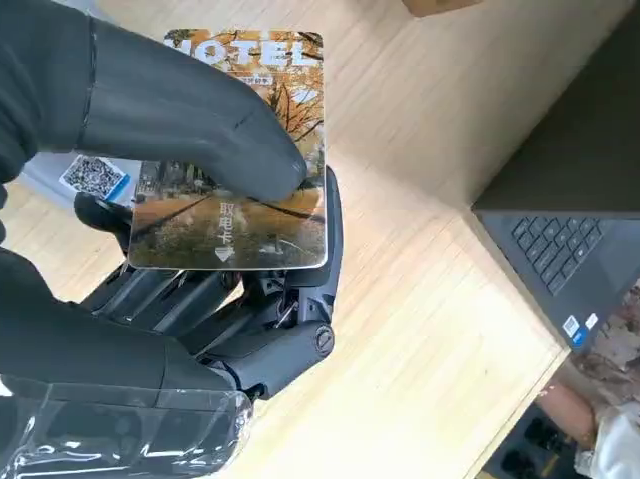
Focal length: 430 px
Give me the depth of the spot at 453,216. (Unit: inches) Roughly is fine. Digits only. 14
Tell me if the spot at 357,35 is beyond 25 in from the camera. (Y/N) N
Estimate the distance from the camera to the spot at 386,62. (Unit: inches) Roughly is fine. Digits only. 12
